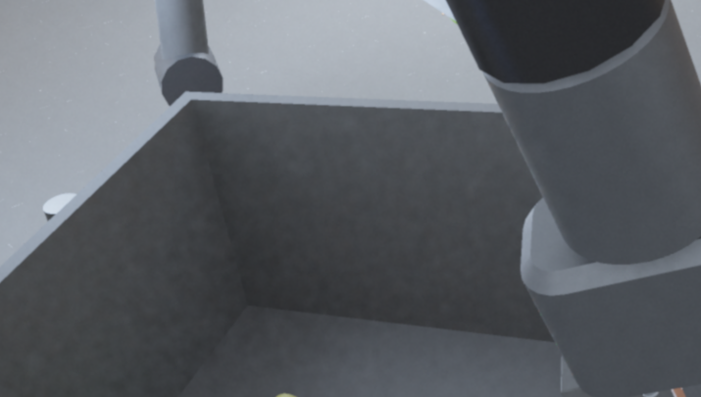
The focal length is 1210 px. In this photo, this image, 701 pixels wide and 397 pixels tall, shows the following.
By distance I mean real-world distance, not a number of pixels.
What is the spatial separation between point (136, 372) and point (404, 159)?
0.28 metres

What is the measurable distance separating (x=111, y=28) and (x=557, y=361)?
1.05 m

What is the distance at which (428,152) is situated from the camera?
95.2cm

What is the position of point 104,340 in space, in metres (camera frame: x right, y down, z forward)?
(-0.189, 0.109, 0.934)

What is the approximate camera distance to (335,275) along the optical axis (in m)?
1.06

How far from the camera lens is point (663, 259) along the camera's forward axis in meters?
0.33

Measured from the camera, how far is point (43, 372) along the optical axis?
872mm

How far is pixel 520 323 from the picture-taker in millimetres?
1010

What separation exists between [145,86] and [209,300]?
60.7 cm

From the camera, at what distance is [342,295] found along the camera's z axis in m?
1.07

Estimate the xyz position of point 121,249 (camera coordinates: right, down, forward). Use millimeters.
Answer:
(-178, 40, 946)

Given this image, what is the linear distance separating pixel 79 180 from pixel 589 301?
113.8 centimetres

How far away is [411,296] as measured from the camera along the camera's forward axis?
3.421 ft

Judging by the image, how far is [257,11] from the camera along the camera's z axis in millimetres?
1769

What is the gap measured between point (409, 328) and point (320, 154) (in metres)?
0.18

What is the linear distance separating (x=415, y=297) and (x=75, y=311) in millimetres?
295

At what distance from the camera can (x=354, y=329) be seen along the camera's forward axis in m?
1.07

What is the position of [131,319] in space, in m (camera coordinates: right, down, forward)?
(-0.174, 0.096, 0.965)
